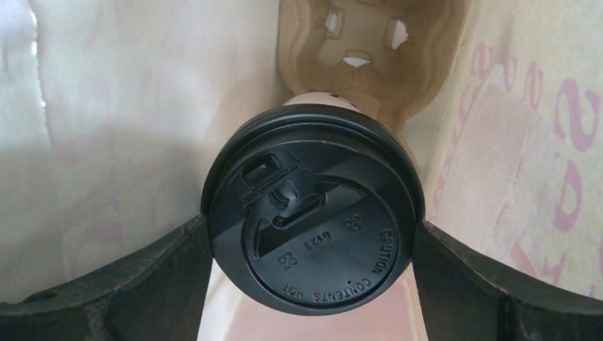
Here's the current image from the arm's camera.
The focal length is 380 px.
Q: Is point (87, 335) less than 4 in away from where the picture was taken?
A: yes
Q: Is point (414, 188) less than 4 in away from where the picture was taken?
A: no
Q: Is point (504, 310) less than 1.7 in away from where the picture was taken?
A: no
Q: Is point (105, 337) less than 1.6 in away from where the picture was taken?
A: no
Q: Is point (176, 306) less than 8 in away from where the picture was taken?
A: yes
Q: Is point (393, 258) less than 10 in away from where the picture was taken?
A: yes
